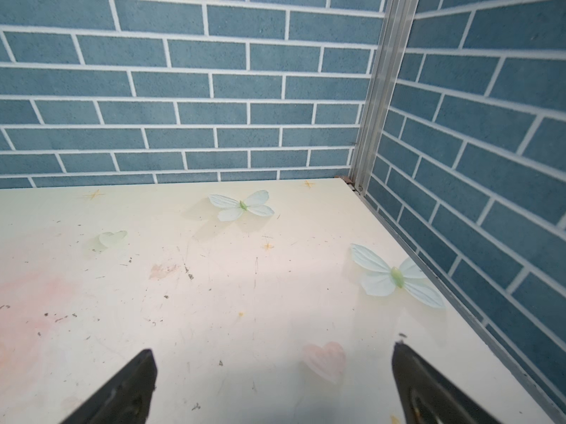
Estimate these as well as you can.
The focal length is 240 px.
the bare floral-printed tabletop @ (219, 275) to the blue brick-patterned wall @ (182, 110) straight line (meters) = 0.29
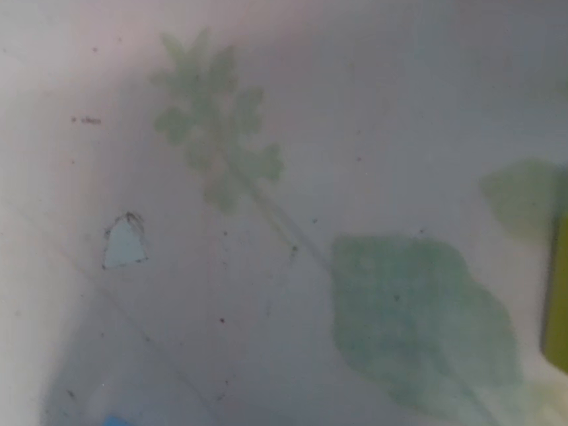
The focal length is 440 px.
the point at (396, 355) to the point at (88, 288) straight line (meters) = 0.07
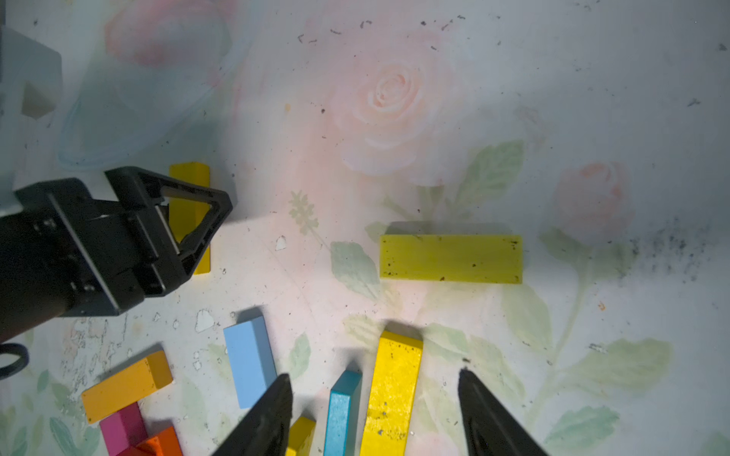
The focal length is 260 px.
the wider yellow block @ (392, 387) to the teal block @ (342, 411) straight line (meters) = 0.04
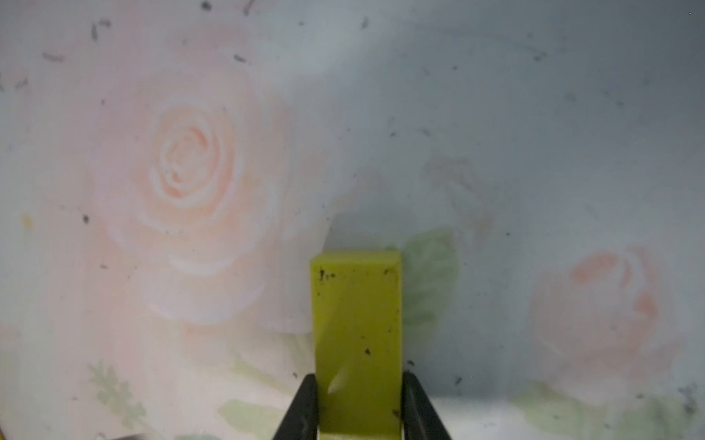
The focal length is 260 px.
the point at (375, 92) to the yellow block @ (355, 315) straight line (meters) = 0.07
